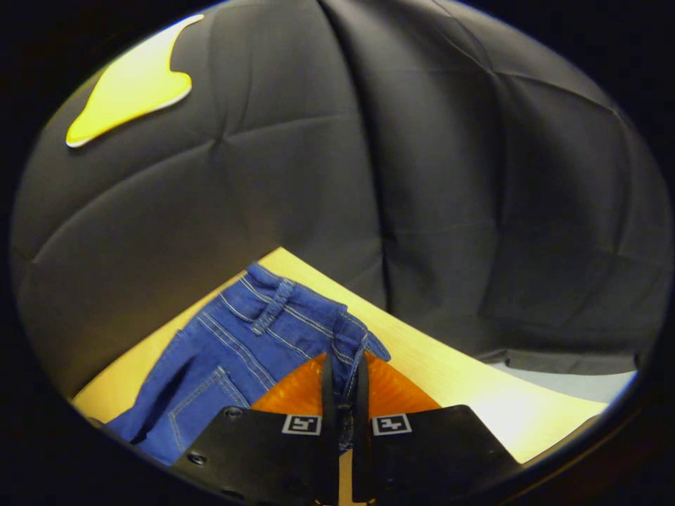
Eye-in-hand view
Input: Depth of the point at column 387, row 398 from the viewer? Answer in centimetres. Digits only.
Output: 7.3
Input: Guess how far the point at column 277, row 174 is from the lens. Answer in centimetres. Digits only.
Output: 32.1
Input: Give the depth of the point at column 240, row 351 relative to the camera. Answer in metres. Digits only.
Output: 0.146
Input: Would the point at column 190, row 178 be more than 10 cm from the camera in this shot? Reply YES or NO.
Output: YES.
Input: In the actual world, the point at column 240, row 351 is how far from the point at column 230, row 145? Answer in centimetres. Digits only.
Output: 28.2
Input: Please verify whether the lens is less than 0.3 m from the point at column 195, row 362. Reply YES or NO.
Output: YES.
